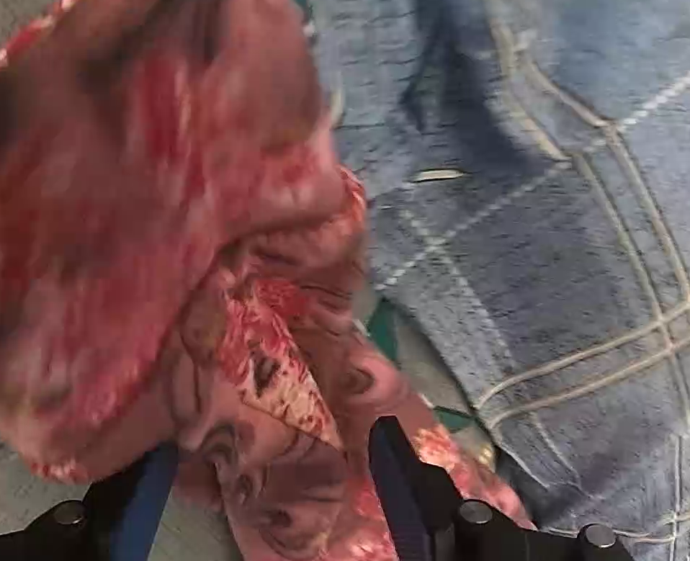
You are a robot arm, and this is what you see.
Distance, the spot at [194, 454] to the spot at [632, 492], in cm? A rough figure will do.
The spot at [632, 492] lies at a distance from the spot at [194, 454] of about 20 centimeters.
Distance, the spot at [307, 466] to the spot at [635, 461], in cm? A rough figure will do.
The spot at [635, 461] lies at a distance from the spot at [307, 466] of about 16 centimeters.
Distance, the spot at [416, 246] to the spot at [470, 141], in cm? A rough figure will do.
The spot at [470, 141] lies at a distance from the spot at [416, 246] of about 5 centimeters.
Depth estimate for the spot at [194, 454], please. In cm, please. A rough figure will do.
The spot at [194, 454] appears at a camera distance of 9 centimeters.
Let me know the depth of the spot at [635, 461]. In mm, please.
The spot at [635, 461] appears at a camera distance of 157 millimeters.
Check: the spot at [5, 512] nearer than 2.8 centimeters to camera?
No
